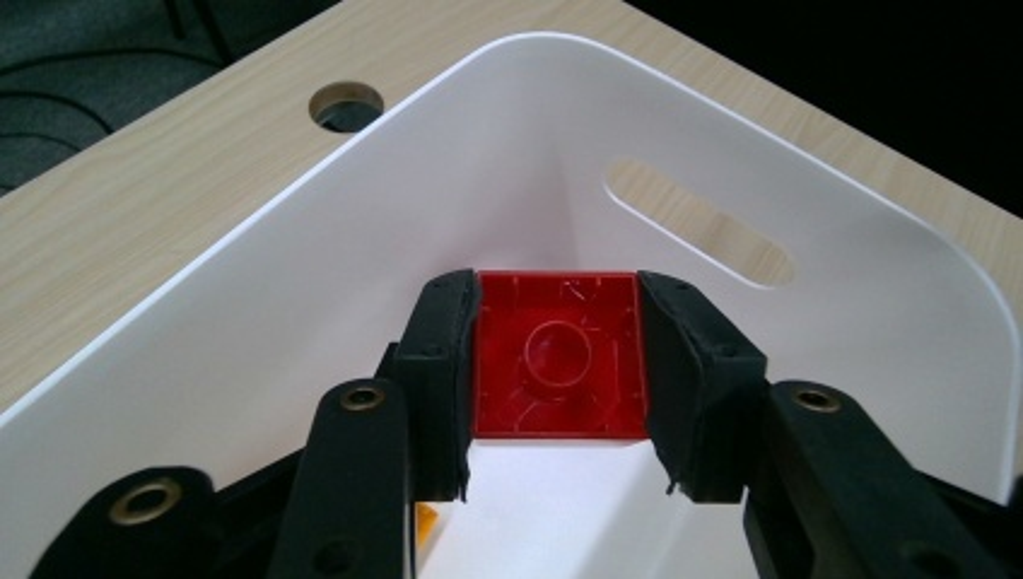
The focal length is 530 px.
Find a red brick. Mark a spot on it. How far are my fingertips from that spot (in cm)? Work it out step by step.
Where the fingertips would meet: pixel (555, 324), depth ≈ 11.4 cm
Red brick: pixel (556, 367), depth ≈ 9.8 cm
Ahead = object depth − fingertip depth = 9.8 − 11.4 = -1.6 cm
Right of the fingertips ≈ -0.1 cm
Down from the fingertips ≈ 0.7 cm
Distance = √(ahead² + right² + down²) = √((-1.6)² + (-0.1)² + 0.7²) = 1.7 cm
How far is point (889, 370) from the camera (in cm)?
17.6
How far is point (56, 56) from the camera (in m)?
1.183
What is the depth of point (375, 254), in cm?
19.2
